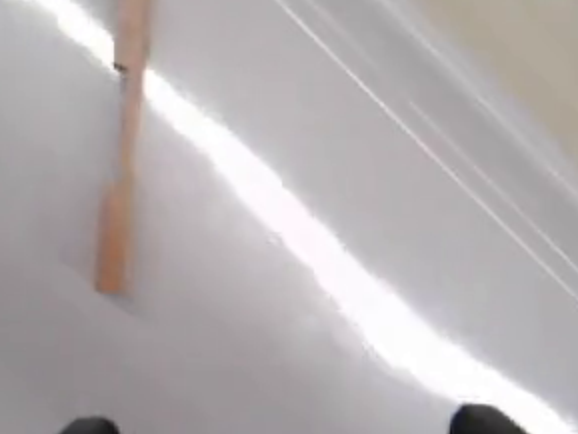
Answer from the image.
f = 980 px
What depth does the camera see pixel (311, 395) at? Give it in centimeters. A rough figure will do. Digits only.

24

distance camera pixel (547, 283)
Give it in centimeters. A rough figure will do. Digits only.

25

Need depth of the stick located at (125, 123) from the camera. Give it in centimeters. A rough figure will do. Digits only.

23

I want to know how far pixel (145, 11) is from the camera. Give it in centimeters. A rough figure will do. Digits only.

23

